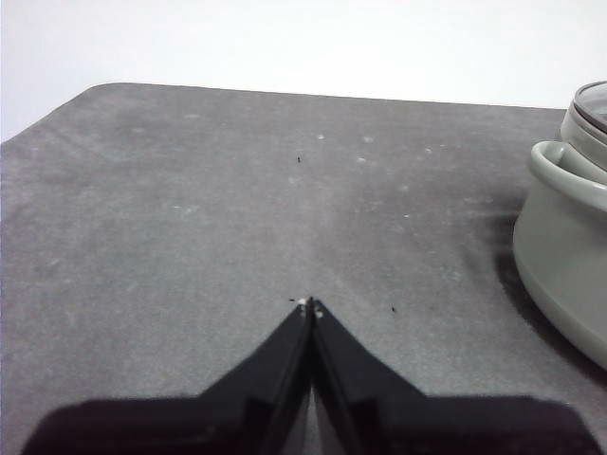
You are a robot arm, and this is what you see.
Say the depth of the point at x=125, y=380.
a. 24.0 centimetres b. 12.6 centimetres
a. 24.0 centimetres
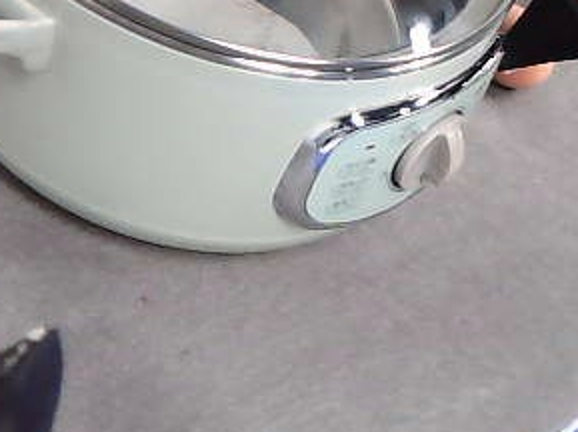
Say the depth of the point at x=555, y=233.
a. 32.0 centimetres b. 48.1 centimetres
b. 48.1 centimetres
